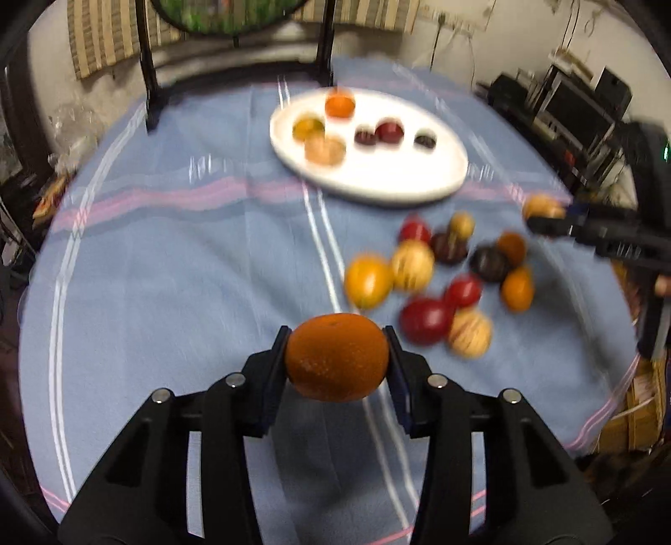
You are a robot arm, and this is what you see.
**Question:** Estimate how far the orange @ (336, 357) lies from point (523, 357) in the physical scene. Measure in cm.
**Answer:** 21.3 cm.

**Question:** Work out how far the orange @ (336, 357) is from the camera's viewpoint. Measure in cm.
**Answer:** 9.1 cm.

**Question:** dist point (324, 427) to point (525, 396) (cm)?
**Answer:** 18.5 cm.

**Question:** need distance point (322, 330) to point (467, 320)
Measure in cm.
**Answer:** 13.6 cm.

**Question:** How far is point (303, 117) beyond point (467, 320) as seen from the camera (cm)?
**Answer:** 9.6 cm.

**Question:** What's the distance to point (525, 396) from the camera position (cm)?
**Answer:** 16.7 cm.

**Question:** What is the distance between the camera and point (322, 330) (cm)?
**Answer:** 9.9 cm.

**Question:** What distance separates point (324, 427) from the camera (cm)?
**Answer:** 15.0 cm.

